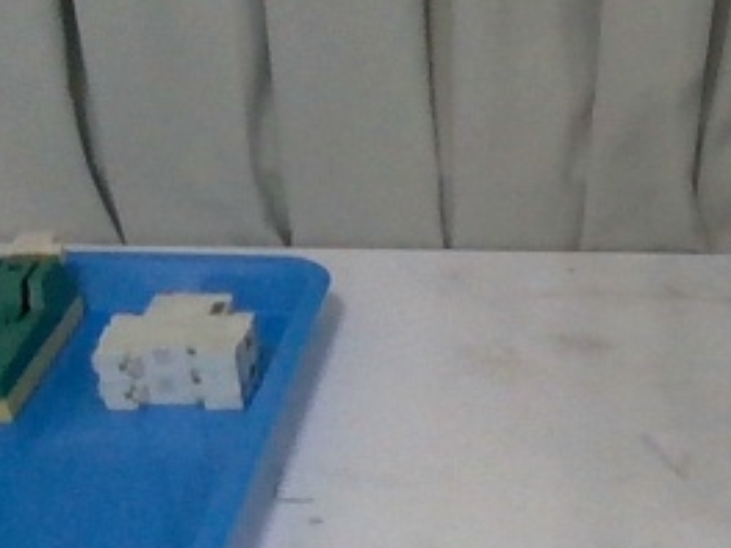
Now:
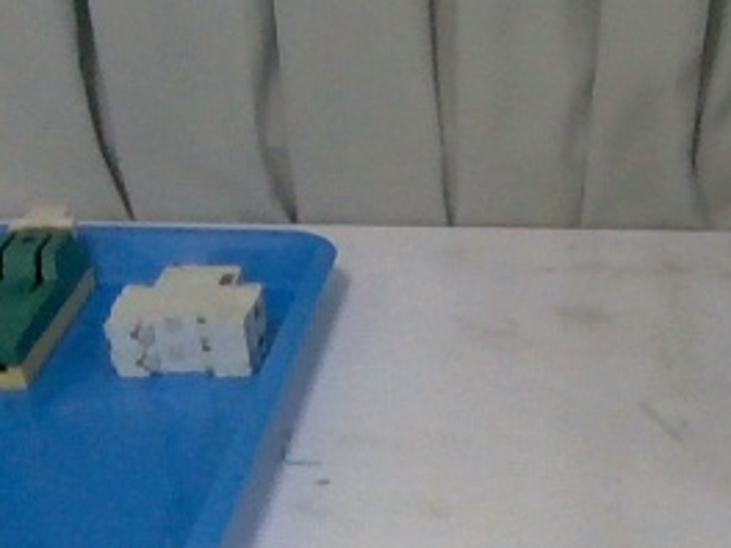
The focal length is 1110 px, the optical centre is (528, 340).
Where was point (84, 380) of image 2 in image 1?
[71, 413]
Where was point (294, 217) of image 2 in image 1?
[288, 240]
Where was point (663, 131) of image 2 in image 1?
[663, 154]
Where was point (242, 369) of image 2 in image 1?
[233, 401]
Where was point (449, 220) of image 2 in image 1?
[446, 243]
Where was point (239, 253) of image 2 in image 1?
[231, 279]
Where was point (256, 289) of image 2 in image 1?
[247, 318]
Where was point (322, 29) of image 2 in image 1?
[316, 51]
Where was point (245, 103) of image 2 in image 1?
[237, 126]
